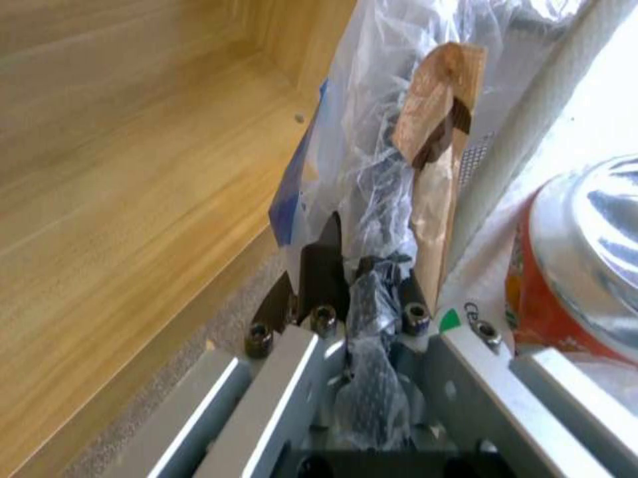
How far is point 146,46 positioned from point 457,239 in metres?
0.45

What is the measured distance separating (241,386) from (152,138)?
34.4cm

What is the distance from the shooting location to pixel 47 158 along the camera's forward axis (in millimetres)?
313

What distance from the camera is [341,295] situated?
0.11 metres

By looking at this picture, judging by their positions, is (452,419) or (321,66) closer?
(452,419)

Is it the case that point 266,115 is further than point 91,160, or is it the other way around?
point 266,115

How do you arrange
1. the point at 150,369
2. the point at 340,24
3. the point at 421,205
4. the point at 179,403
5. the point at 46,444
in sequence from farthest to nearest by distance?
the point at 340,24, the point at 150,369, the point at 46,444, the point at 421,205, the point at 179,403

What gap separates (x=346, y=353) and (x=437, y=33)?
10.0 centimetres

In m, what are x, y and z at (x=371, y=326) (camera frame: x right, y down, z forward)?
(0.017, 0.020, 0.100)

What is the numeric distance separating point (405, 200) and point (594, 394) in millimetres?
68

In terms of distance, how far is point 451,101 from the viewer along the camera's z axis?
0.358 feet

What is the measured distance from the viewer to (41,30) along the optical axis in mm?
373

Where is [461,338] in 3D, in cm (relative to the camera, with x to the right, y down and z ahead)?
(3.8, 2.0, 8.6)

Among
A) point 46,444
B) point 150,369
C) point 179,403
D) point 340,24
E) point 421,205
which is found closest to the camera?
point 179,403

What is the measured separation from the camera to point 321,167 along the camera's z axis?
0.508 ft

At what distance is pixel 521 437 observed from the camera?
0.07 m

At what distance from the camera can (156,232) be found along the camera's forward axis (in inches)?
12.55

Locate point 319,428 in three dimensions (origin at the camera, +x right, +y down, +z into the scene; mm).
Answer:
(0, 42, 96)

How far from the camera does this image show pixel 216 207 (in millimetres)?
354

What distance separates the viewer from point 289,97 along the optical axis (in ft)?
1.55

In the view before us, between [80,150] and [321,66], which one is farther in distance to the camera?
[321,66]
